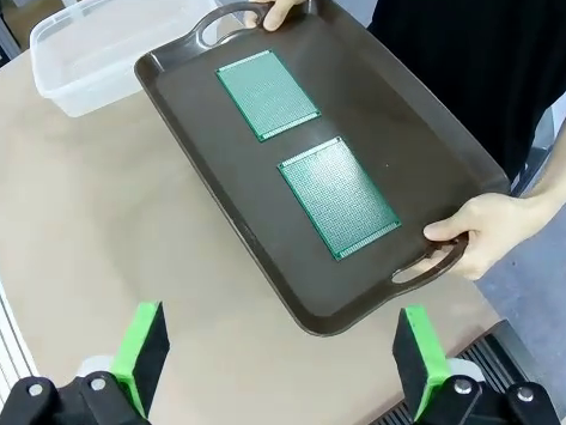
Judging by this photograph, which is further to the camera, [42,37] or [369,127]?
[42,37]

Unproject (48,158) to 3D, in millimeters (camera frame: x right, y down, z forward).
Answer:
(-401, -89, 654)

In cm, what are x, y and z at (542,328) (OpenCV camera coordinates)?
(100.2, 45.5, 140.5)

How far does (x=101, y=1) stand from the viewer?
673mm

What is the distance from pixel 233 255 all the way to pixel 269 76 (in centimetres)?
24.9

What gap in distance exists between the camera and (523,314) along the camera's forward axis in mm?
1432

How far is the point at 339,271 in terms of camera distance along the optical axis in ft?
1.36

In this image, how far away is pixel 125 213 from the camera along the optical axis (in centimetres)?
61.8

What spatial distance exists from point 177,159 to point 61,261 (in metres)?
0.24

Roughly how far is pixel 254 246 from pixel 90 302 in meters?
0.31

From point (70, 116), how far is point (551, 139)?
53.92 inches

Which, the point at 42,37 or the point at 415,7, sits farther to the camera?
the point at 42,37

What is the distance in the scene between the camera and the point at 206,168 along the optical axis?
1.467 ft

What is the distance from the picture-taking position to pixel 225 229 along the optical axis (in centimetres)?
61.0

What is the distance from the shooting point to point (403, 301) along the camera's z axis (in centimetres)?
57.2

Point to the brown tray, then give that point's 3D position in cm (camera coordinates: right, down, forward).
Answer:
(417, 152), at (15.5, -6.8, 47.6)

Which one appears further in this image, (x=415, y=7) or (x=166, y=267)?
(x=166, y=267)

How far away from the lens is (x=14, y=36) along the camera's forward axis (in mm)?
1642
